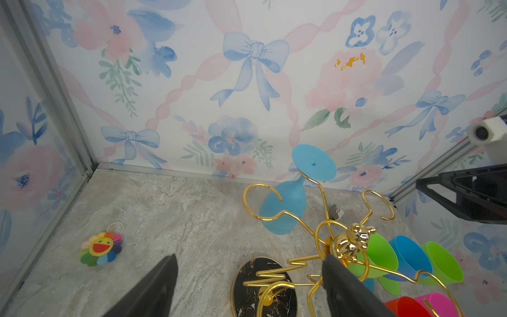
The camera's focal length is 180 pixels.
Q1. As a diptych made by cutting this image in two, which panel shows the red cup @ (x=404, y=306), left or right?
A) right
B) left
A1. A

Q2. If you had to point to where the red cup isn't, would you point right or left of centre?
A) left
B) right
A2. A

